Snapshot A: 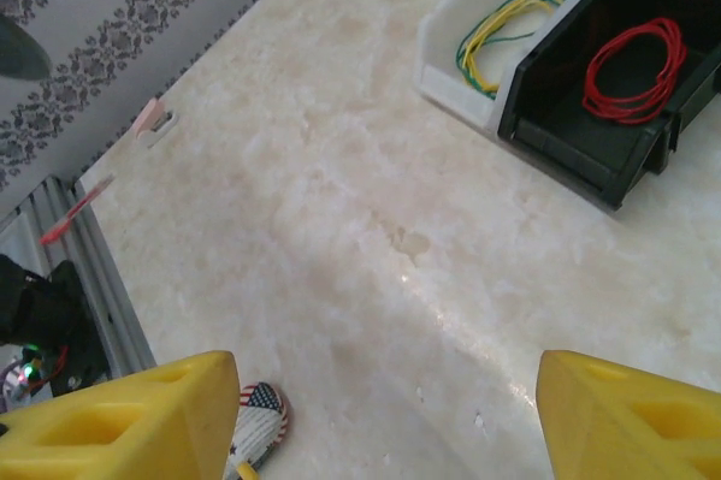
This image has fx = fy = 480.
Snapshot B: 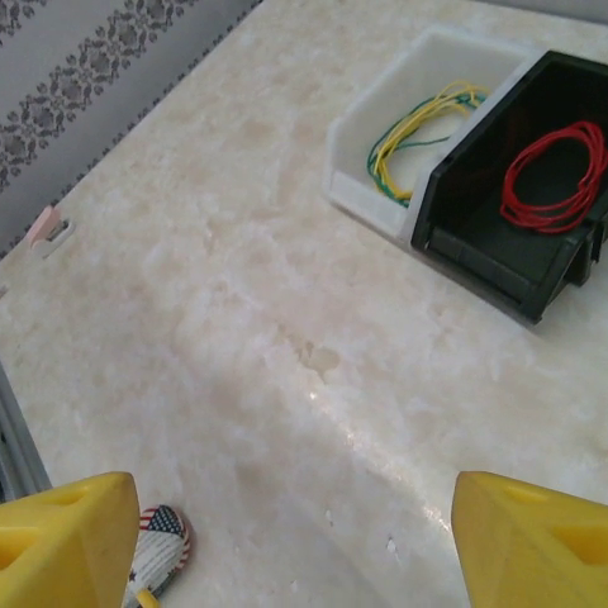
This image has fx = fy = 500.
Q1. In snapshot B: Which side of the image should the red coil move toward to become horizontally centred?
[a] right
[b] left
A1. [b]

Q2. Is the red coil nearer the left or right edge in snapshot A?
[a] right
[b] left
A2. [a]

